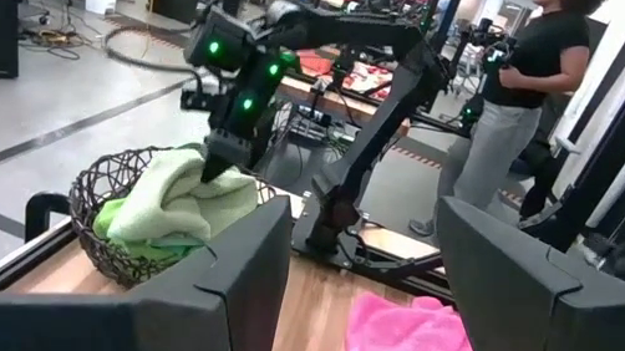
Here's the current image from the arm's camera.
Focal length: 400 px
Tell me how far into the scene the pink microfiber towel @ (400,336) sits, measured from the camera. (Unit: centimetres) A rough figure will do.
approximately 64 centimetres
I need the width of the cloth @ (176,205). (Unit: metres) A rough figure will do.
approximately 0.19 metres
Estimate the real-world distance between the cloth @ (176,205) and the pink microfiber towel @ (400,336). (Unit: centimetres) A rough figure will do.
approximately 40 centimetres
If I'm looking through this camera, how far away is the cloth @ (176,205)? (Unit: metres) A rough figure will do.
approximately 0.56 metres
